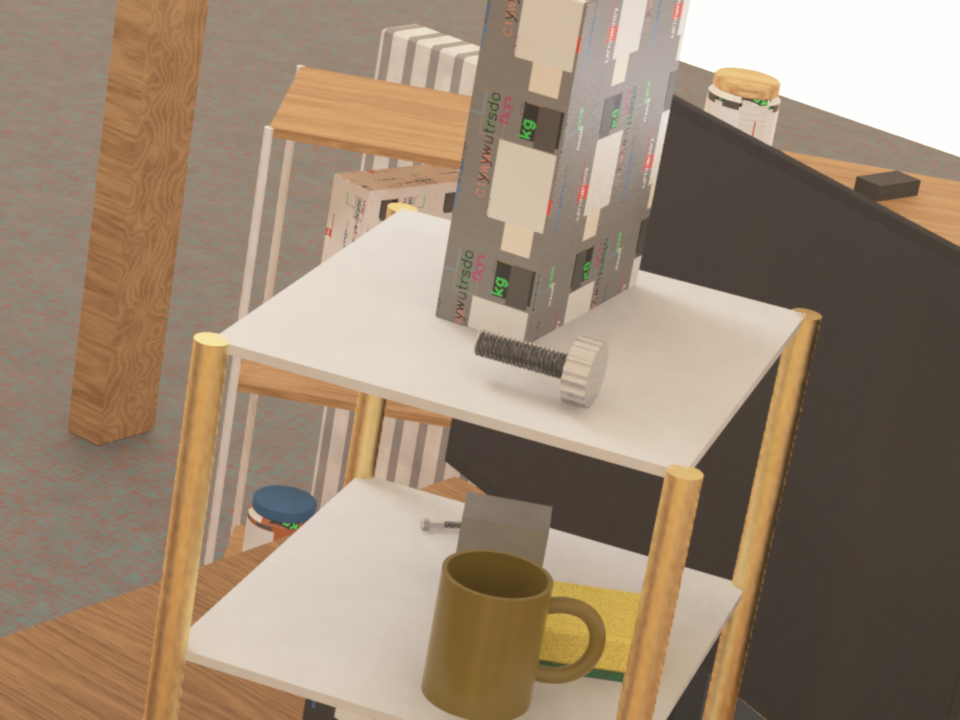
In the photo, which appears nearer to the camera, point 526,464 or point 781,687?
point 781,687

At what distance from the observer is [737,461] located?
188.3 cm

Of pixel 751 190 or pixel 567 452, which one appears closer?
pixel 751 190

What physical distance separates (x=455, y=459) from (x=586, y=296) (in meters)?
0.583

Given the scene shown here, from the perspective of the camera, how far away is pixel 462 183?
5.117 ft

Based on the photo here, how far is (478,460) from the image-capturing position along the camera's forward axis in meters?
2.167

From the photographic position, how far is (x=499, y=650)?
1.526m

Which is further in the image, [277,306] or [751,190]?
[751,190]

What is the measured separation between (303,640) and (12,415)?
8.658 feet

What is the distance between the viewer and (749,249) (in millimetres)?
1858

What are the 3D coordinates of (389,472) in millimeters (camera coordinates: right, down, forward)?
(-130, 162, 3856)

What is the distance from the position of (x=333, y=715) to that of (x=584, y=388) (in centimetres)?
42.9

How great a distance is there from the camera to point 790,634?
184.6 cm

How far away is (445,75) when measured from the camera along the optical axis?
143.94 inches

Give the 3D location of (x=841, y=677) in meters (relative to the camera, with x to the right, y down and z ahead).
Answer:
(0.243, 0.214, 1.803)

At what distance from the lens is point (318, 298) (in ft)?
5.210

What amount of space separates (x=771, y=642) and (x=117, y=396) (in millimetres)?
2361
